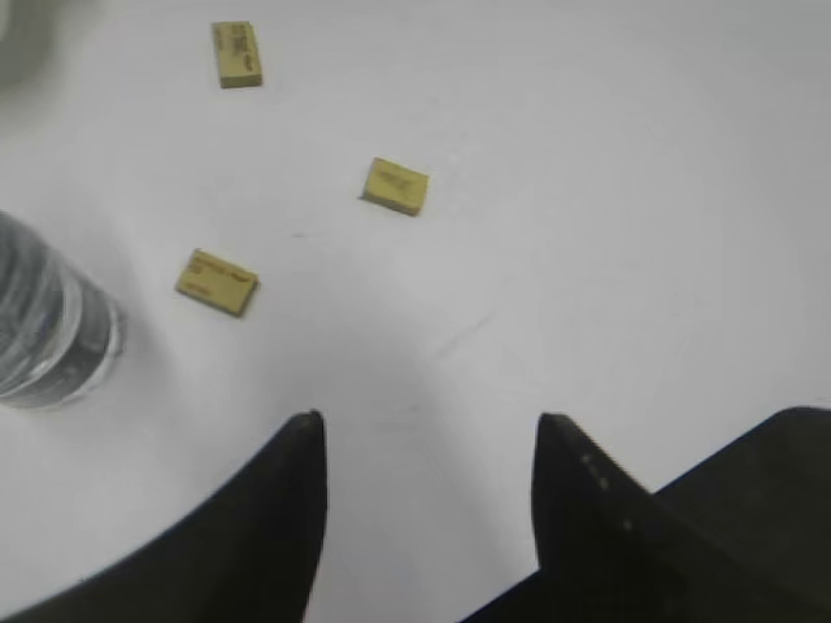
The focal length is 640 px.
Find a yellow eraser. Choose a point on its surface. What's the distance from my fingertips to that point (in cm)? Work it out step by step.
Where the fingertips would meet: at (430, 476), depth: about 12.0 cm
Yellow eraser: at (214, 282), depth: about 29.9 cm
Forward = object depth - fingertip depth = 29.9 - 12.0 = 17.9 cm
Right of the fingertips: about -9.7 cm
Down from the fingertips: about -3.8 cm
Straight-line distance = sqrt(forward^2 + right^2 + down^2) = sqrt(17.9^2 + (-9.7)^2 + (-3.8)^2) = 20.7 cm
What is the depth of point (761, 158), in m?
0.398
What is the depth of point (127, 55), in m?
0.325
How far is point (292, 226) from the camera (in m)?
0.324
